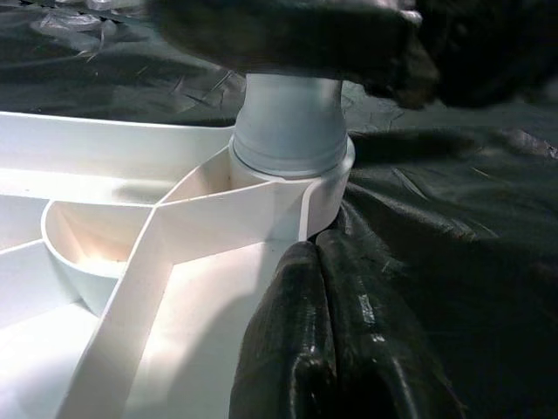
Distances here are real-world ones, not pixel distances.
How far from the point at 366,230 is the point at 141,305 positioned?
0.10 meters

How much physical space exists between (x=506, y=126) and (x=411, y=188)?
10.5 cm

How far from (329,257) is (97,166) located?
0.16 m

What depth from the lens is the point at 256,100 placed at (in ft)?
0.43

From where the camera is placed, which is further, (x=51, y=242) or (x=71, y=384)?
(x=51, y=242)

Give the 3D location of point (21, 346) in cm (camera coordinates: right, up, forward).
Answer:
(-9.4, -4.9, 12.9)

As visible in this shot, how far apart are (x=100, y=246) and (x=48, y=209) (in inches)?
1.23

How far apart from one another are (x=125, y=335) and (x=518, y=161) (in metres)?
0.23

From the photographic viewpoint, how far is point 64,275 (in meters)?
0.12

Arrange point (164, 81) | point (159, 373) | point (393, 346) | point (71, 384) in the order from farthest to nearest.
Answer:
point (164, 81), point (159, 373), point (71, 384), point (393, 346)

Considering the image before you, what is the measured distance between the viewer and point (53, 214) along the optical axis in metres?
0.12

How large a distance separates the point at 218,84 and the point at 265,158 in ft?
0.50

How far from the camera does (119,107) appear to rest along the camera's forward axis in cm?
24.3

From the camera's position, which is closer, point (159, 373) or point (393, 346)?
point (393, 346)

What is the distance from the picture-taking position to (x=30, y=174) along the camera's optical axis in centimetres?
19.7

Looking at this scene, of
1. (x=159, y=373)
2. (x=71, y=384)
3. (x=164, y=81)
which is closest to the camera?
(x=71, y=384)

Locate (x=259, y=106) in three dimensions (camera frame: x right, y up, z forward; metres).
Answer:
(-0.008, 0.038, 0.133)

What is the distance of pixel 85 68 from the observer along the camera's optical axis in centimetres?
27.7

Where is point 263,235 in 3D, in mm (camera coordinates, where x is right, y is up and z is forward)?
(-8, -12, 156)

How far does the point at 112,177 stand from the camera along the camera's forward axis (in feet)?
0.65

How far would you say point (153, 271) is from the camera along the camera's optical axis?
131 mm

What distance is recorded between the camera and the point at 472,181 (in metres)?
0.20

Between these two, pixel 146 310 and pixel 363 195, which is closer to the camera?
pixel 146 310
